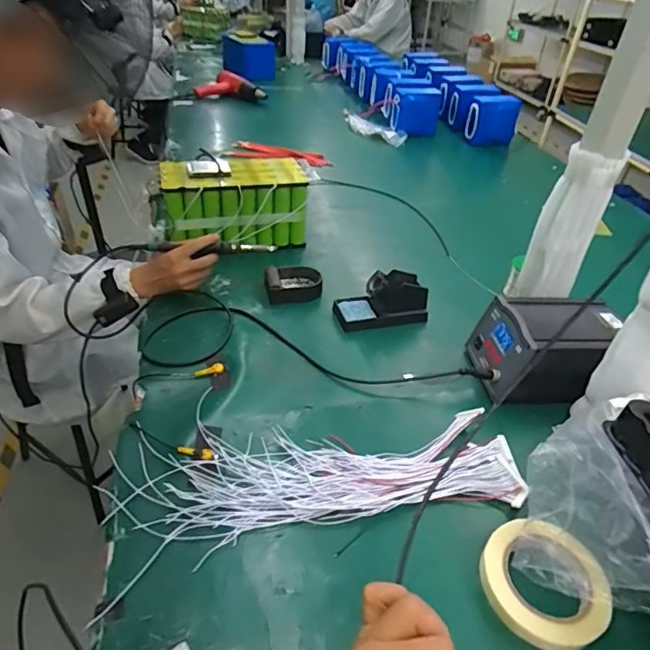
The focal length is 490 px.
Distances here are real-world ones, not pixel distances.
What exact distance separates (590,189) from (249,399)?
52.3 cm

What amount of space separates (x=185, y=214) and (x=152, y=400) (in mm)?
392

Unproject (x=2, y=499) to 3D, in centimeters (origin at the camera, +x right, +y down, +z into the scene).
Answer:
(-85.1, 46.1, 128.4)

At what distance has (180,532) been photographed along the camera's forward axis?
1.639 feet

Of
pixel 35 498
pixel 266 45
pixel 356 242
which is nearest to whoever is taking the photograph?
pixel 356 242

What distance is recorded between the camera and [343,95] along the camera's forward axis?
199.6cm

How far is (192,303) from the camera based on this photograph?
817 millimetres

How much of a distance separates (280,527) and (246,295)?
0.455 m

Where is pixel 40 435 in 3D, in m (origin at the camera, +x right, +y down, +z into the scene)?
(-0.759, 0.295, 1.297)

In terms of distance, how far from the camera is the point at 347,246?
1.047 meters

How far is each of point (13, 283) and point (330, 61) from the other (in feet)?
6.432

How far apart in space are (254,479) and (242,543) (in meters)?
0.071

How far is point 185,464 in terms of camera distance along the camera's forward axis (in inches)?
21.90

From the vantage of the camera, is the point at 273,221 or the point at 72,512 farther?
the point at 72,512

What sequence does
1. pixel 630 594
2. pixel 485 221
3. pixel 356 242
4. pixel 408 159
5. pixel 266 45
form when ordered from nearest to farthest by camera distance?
pixel 630 594, pixel 356 242, pixel 408 159, pixel 485 221, pixel 266 45

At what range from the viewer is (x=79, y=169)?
1132 millimetres

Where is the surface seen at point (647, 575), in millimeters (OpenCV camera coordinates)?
(250, 194, 377)

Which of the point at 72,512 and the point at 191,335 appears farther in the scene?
the point at 72,512

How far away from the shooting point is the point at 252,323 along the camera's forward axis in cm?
80.5

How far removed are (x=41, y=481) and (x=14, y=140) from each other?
923 mm

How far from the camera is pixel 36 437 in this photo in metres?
1.282

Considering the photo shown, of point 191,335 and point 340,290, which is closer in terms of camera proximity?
point 191,335

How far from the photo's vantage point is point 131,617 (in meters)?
0.439
